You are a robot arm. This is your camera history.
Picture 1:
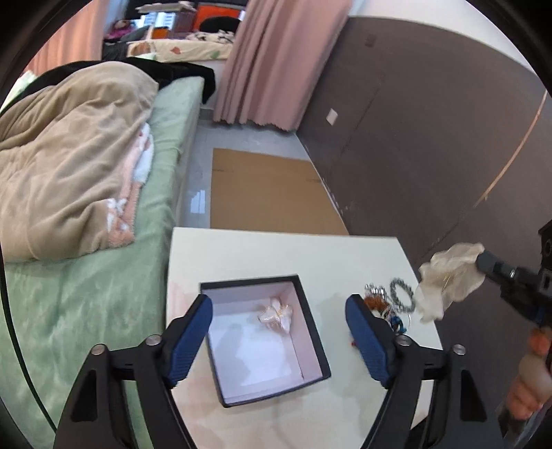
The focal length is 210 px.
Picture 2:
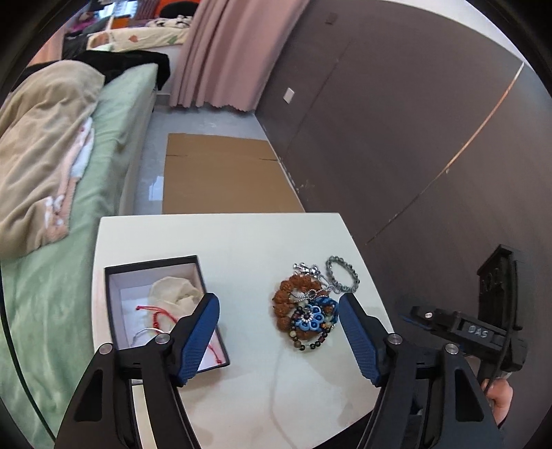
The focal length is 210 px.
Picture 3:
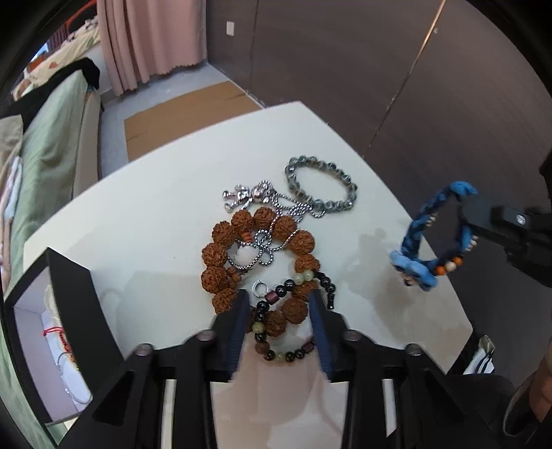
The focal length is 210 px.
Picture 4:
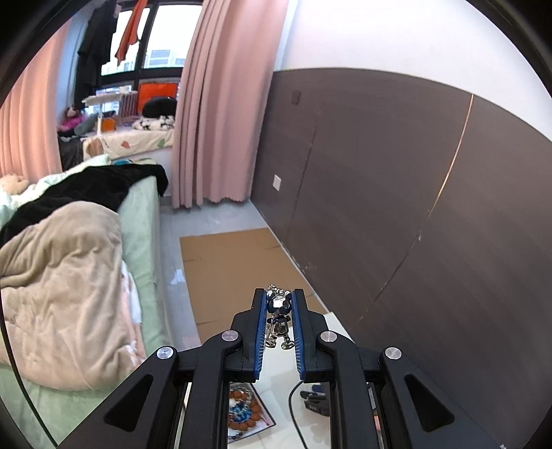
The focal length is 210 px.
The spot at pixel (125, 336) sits 14.0 inches from the camera.
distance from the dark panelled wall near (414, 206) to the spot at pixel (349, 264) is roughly 16.6 inches
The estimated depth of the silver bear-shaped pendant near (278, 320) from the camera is 4.6 inches.
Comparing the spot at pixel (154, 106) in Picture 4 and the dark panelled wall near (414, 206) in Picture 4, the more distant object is the spot at pixel (154, 106) in Picture 4.
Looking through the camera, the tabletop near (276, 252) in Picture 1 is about 12.1 inches away.
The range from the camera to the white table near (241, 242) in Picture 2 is 12.2 inches.
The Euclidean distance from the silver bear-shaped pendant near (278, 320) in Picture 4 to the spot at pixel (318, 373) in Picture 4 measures 2.1 inches.
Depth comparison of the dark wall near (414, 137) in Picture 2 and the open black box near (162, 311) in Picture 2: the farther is the dark wall.
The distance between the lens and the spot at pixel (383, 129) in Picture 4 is 26.7 inches.
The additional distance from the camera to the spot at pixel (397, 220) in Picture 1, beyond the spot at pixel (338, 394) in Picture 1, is 22.8 inches.
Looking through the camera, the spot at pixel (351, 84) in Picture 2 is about 27.8 inches away.
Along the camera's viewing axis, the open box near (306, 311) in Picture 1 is 8.2 inches out.
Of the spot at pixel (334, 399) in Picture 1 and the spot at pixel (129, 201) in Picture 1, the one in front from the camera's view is the spot at pixel (334, 399) in Picture 1.
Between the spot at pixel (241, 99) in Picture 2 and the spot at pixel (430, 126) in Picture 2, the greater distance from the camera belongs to the spot at pixel (241, 99) in Picture 2.
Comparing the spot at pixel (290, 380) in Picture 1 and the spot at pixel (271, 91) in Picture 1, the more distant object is the spot at pixel (271, 91) in Picture 1.
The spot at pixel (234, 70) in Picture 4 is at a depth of 42.5 inches.
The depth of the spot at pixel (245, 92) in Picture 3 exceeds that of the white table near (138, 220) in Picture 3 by 31.4 inches.
